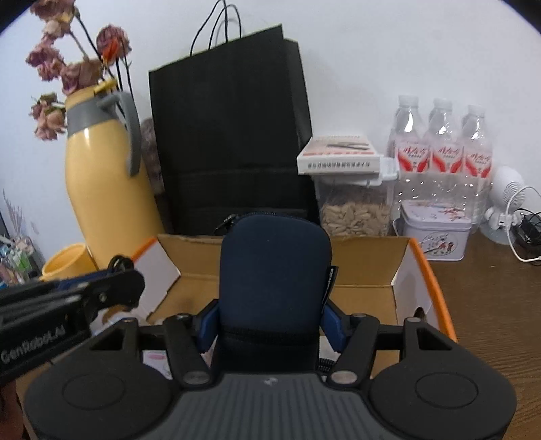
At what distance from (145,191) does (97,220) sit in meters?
0.089

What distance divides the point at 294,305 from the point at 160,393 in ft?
0.270

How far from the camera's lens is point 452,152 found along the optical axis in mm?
298

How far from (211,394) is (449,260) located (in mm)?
373

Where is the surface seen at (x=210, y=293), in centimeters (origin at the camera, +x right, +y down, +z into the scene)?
(-7.9, 6.4, 31.7)

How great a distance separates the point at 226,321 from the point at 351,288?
0.207 meters

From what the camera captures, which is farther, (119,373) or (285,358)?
(285,358)

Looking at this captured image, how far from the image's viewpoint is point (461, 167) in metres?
0.302

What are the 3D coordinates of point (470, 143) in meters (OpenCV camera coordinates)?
(0.325, -0.164, 0.288)

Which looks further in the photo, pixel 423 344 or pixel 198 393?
pixel 423 344

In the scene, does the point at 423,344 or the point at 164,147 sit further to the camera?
the point at 164,147

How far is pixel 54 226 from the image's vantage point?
875 millimetres

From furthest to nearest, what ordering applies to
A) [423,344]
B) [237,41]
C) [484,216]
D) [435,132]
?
1. [484,216]
2. [435,132]
3. [237,41]
4. [423,344]

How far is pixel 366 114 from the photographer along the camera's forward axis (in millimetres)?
361

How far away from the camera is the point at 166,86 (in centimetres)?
33.0

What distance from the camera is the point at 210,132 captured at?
0.348m

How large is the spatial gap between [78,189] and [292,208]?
0.321m

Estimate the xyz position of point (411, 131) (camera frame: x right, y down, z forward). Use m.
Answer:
(0.222, -0.177, 0.323)

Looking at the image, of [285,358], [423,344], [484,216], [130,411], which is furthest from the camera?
[484,216]

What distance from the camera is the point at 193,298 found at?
313 mm

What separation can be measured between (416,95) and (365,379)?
0.439 metres

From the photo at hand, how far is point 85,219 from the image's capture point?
30.2 centimetres

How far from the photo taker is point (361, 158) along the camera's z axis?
0.261 m
